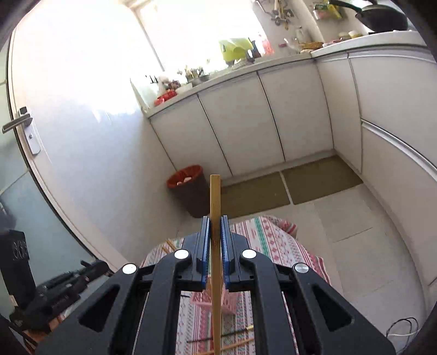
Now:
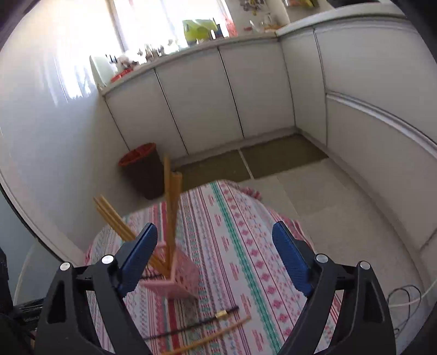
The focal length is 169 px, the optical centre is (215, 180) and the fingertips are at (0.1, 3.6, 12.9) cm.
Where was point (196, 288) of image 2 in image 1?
[235, 307]
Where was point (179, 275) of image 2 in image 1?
[226, 299]
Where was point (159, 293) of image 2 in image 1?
[205, 308]
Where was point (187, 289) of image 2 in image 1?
[229, 308]
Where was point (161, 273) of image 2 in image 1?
[210, 296]
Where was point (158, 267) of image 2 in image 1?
[210, 291]
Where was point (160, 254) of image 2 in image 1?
[210, 283]
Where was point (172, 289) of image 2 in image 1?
[217, 307]
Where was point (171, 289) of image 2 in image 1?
[215, 307]
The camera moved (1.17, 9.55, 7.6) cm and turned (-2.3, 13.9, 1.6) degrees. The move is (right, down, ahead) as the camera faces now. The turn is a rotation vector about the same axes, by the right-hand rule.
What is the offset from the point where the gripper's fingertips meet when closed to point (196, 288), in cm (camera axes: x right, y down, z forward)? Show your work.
In image 1: (235, 307)
Lens distortion: too large to triangulate
Depth ≈ 26.5 cm
Right of the camera ≈ -3.5 cm
Down from the camera ≈ 20.0 cm
Offset = (right, down, depth) − fingertips = (-3.5, 20.0, 26.5) − (0.1, 3.6, 12.9) = (-3.6, 16.4, 13.6) cm
Between the fingers? no
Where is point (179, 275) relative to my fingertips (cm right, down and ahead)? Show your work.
In image 1: (226, 299)
Lens distortion: too large to triangulate
Depth ≈ 22.2 cm
Right of the camera ≈ -5.5 cm
Down from the camera ≈ 14.4 cm
Offset = (right, down, depth) − fingertips = (-5.5, 14.4, 22.2) − (0.1, 3.6, 12.9) = (-5.6, 10.8, 9.3) cm
Between the fingers? no
